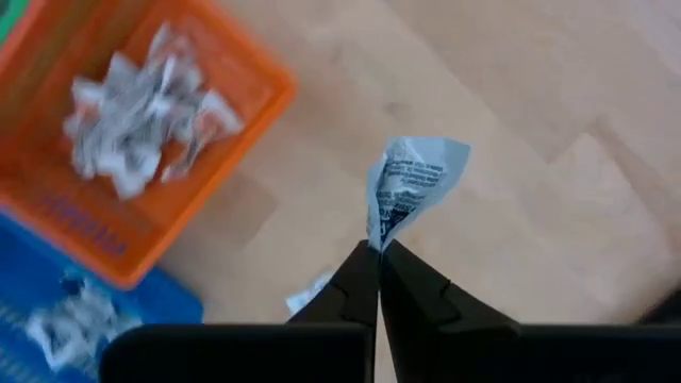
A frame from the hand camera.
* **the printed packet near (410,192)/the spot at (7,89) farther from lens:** The spot at (7,89)
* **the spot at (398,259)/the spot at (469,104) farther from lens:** The spot at (469,104)
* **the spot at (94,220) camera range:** 8.2 inches
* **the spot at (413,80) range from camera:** 8.8 inches
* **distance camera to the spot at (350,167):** 9.3 inches
